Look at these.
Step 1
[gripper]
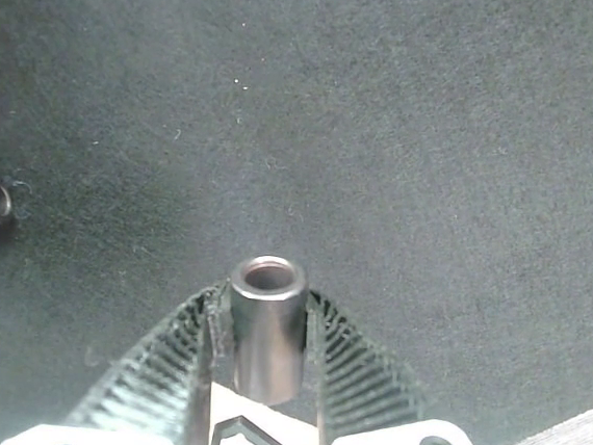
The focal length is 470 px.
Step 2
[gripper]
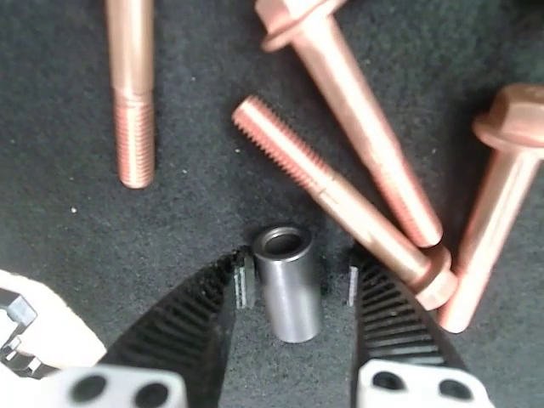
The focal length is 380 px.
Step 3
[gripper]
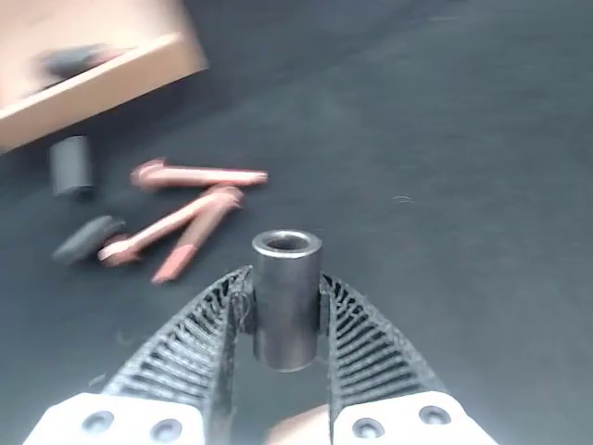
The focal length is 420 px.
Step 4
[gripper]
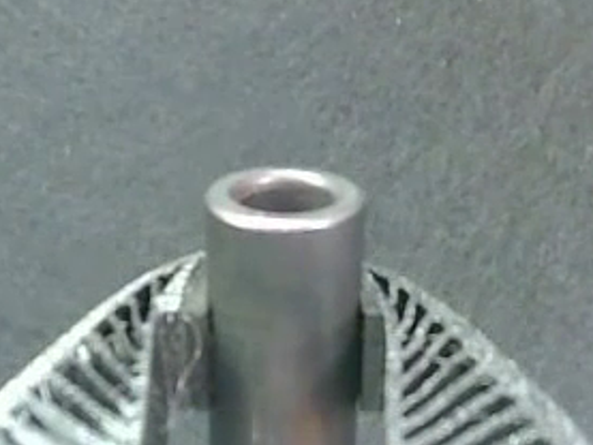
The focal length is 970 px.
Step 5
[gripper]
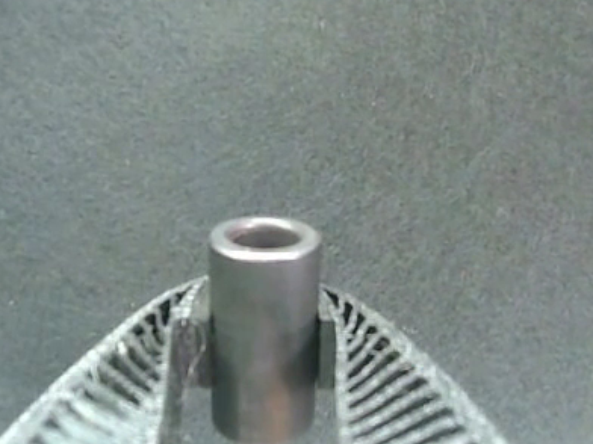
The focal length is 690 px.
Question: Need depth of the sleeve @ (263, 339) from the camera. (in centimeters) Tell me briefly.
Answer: Its depth is about 11.8 centimeters.

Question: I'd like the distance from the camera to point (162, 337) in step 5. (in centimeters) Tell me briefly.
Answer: Around 11.2 centimeters.

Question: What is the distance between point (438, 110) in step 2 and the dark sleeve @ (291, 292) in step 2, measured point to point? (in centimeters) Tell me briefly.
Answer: About 6.9 centimeters apart.

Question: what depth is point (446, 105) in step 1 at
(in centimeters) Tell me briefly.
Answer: Estimated at 18.8 centimeters.

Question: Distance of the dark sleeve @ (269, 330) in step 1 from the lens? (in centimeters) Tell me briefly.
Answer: Its depth is about 11.8 centimeters.

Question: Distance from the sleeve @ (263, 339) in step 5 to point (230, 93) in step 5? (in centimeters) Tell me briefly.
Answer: Approximately 11.2 centimeters.

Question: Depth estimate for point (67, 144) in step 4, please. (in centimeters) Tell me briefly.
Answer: Somewhere near 20.5 centimeters.

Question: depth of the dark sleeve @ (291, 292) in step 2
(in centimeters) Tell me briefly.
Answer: The camera is 12.2 centimeters from the dark sleeve @ (291, 292) in step 2.

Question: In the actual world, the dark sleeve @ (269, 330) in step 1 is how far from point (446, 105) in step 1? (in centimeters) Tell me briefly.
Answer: roughly 12.1 centimeters

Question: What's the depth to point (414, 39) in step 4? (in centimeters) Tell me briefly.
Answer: Looks like 21.9 centimeters.

